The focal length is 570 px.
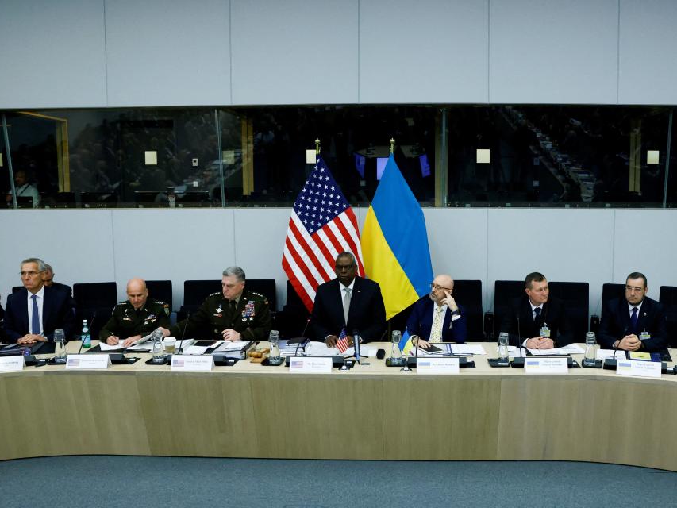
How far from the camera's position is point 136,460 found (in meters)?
3.75

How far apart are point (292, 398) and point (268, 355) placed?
0.41m

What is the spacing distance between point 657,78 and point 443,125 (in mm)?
2214

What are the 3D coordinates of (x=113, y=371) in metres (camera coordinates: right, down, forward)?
(-1.43, 0.74, 3.67)

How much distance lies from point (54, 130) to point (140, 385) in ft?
13.2

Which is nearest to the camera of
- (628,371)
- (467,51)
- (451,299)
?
(628,371)

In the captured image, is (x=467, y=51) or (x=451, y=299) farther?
(x=467, y=51)

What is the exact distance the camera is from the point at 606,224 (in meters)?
5.97

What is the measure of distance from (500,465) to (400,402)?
30.2 inches

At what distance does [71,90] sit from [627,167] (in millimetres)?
6034

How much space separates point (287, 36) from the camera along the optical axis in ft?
19.8

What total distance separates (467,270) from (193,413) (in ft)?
11.5

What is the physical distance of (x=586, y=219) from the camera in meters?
5.99

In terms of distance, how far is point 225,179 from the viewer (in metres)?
6.33

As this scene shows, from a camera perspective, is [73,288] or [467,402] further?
[73,288]

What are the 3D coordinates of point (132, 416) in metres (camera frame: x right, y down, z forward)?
(-1.32, 1.05, 3.71)

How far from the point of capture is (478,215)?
607cm

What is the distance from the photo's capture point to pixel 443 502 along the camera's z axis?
3191mm

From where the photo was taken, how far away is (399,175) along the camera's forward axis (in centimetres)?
575

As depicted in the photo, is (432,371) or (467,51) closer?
(432,371)

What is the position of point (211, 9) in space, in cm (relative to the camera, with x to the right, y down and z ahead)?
(-134, -257, 605)

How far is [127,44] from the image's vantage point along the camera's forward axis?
6.15 meters

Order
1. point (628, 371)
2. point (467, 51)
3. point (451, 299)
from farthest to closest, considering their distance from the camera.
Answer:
point (467, 51)
point (451, 299)
point (628, 371)
